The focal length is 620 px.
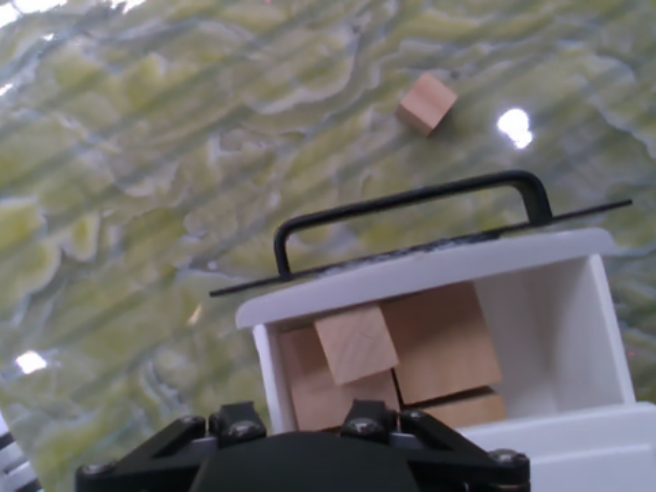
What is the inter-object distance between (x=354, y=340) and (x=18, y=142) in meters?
0.321

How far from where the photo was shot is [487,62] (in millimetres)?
469

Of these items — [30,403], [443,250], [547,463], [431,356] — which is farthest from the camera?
[30,403]

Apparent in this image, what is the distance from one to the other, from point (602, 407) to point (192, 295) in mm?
288

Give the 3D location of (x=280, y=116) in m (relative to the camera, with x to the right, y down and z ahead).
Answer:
(-0.036, -0.098, 0.466)

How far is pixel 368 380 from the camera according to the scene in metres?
0.331

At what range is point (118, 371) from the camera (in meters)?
0.456

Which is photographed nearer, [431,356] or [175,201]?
[431,356]

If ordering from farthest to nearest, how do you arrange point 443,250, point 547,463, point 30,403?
point 30,403
point 443,250
point 547,463

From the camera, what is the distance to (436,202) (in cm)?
46.3

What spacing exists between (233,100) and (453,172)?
0.574 feet

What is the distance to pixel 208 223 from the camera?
0.461 m

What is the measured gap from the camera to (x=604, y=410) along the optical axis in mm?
280

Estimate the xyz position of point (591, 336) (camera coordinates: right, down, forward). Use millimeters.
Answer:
(131, 45, 312)

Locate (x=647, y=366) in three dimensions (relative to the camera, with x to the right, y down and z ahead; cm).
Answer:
(23.2, 8.8, 45.7)

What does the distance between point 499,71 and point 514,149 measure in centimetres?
6.0

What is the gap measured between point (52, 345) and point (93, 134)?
0.160 meters

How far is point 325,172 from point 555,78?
7.35 inches

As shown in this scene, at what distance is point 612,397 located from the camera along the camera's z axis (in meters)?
0.299

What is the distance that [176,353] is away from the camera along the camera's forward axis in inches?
17.97

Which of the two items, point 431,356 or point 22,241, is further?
point 22,241

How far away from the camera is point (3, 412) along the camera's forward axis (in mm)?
453

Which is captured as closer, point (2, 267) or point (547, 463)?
point (547, 463)
